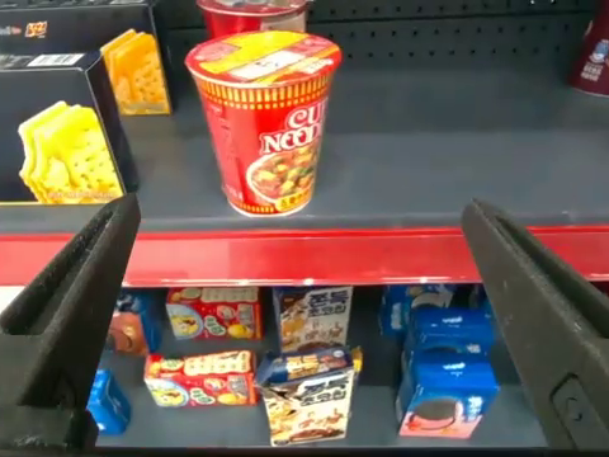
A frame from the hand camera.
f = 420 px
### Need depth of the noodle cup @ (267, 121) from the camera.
About 22.5 cm.

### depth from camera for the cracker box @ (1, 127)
About 24.3 cm.

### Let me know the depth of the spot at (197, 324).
About 62.7 cm.

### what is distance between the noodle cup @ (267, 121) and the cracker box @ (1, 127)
About 17.0 cm.

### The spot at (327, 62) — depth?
About 22.8 cm.

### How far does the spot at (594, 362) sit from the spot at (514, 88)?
About 44.9 cm.

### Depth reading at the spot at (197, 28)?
About 44.6 cm.

